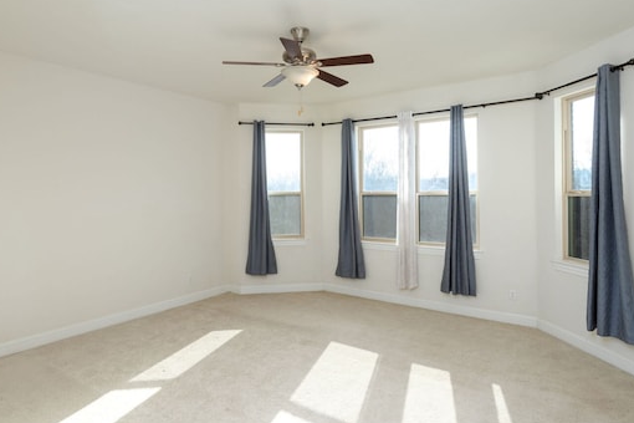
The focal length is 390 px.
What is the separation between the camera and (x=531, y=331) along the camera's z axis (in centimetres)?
403

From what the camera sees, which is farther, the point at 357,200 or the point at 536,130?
the point at 357,200

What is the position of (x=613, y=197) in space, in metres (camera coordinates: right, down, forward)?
(2.32, -0.11, 3.04)

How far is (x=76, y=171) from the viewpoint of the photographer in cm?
406

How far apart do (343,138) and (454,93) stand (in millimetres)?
1518

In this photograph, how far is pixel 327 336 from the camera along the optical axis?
3.94 m

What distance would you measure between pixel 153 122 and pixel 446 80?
3.52 m

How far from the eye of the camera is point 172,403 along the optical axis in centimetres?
270

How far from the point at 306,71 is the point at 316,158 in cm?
269

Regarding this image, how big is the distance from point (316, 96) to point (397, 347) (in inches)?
127

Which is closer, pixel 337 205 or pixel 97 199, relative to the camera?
pixel 97 199

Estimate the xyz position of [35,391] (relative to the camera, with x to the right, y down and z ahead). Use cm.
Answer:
(-203, 129, 290)

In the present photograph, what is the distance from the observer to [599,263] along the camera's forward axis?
3116 millimetres

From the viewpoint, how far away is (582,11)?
9.00ft

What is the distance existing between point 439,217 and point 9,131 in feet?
14.9

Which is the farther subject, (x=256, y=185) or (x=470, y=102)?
(x=256, y=185)

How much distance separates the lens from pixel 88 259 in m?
4.19

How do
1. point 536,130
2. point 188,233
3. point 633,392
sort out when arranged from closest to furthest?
1. point 633,392
2. point 536,130
3. point 188,233

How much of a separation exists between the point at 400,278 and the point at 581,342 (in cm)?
196

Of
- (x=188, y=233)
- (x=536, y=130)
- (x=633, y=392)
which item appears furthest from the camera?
(x=188, y=233)

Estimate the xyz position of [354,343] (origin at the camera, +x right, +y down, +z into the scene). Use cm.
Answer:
(36, 125, 375)

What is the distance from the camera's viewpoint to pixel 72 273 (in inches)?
159

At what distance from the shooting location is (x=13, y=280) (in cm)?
362
